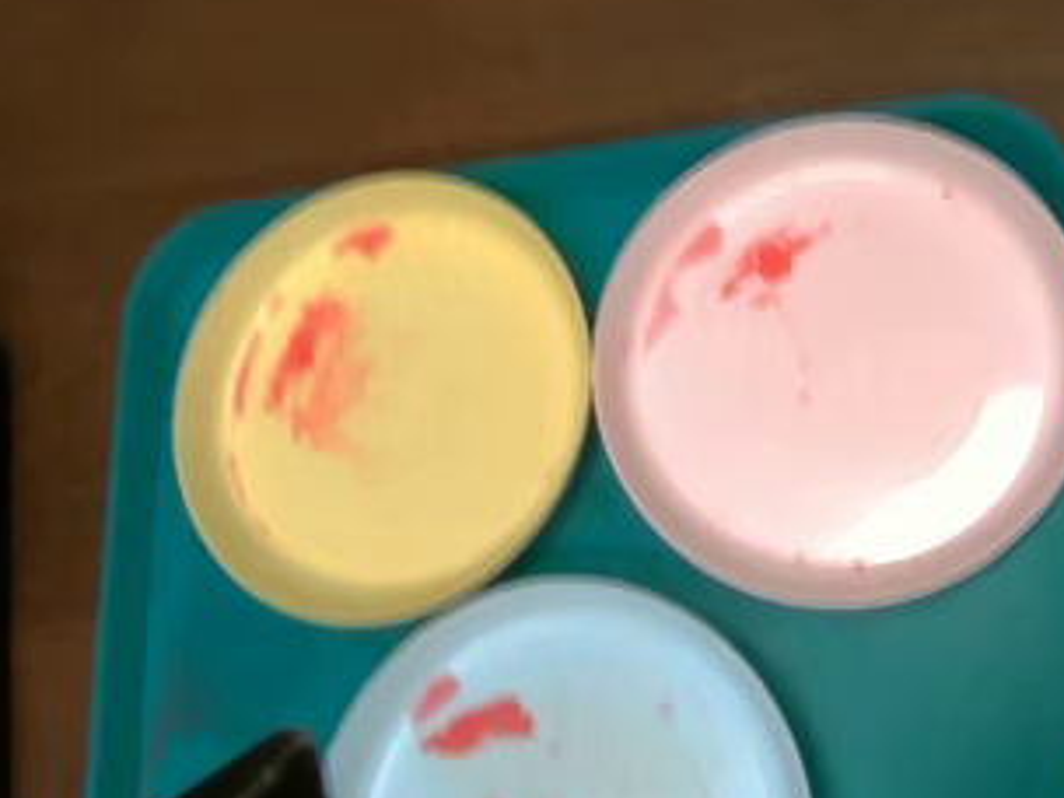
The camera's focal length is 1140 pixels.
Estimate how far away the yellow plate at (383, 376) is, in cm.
48.2
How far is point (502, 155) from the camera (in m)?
0.500
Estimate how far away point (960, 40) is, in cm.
46.1
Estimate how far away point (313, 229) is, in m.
0.496
